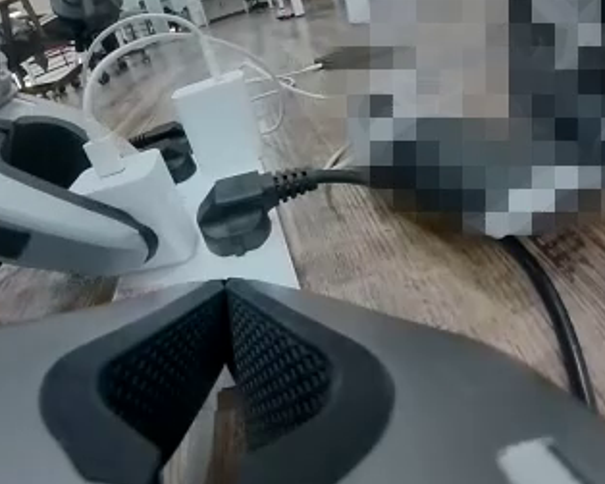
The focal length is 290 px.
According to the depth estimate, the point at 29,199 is 8.1 cm from the camera.
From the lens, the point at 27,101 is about 10.4 cm away.
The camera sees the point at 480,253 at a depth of 15.2 cm.
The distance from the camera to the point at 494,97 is 25.3 cm.
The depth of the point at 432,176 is 13.8 cm.
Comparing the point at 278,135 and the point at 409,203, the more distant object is the point at 278,135.
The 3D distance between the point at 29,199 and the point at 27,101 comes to 8.4 cm.
